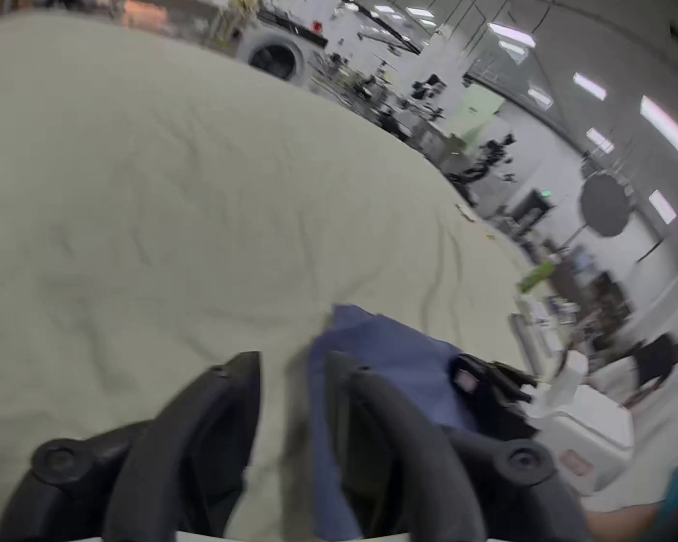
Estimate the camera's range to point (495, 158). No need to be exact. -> 150 in
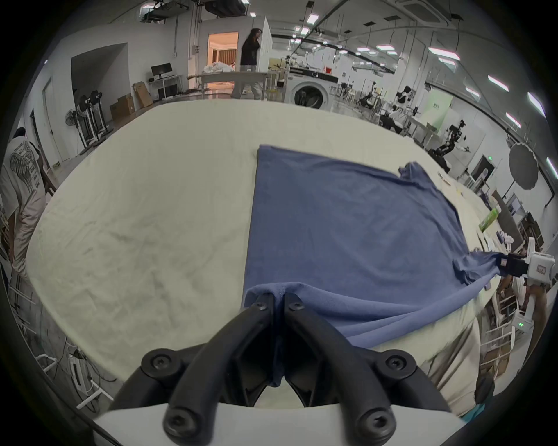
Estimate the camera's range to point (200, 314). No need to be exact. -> 6 in
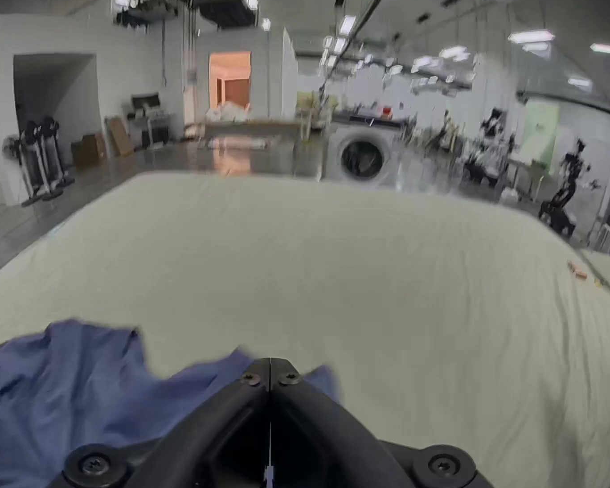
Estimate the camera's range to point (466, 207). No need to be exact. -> 35 in
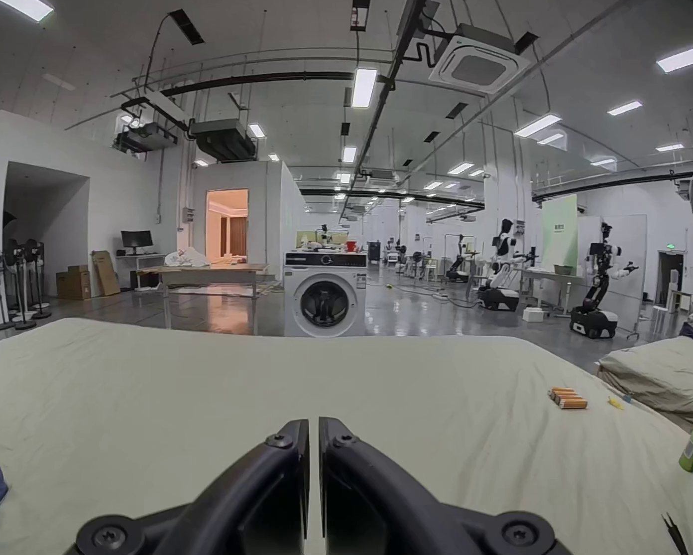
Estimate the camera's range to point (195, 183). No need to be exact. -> 249 in
